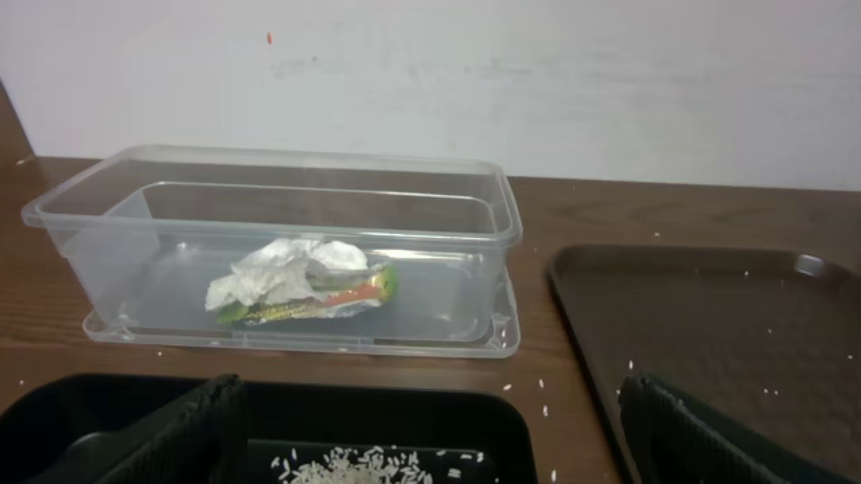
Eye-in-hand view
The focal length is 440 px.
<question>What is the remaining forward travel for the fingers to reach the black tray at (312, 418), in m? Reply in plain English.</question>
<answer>Along the tool axis, the black tray at (312, 418) sits beyond the tool tip by 0.111 m.</answer>
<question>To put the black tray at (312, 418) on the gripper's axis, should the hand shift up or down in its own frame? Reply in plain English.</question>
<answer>In the gripper frame, pointing straight at the black tray at (312, 418) requires the gripper to move down.</answer>
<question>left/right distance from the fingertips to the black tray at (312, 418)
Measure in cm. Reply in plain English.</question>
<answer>With respect to the gripper tips, the lateral displacement of the black tray at (312, 418) is 6.9 cm left.</answer>
